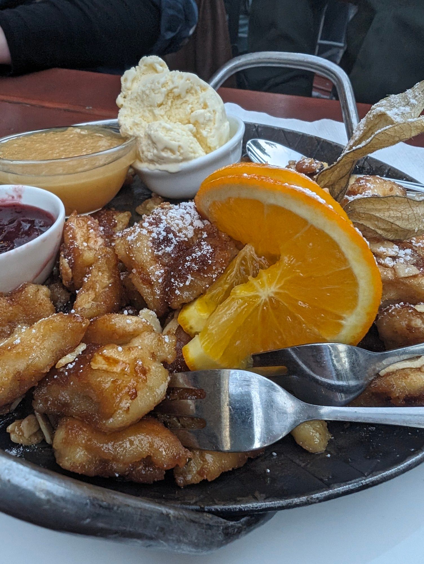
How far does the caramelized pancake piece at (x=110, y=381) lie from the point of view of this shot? Approximately 20.2 centimetres
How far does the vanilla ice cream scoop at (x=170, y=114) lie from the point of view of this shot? Approximately 31.2 centimetres
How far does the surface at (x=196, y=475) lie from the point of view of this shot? Approximately 20.2 centimetres
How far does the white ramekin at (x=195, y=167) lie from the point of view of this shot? Approximately 30.9 centimetres
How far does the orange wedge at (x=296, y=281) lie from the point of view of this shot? Approximately 22.3 centimetres
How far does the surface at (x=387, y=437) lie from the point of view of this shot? Approximately 21.0 centimetres
